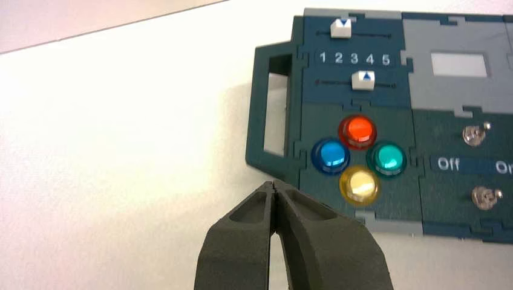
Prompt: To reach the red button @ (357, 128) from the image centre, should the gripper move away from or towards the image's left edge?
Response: away from

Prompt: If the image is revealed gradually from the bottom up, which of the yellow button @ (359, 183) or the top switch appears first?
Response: the yellow button

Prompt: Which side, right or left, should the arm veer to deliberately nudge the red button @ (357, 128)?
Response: right

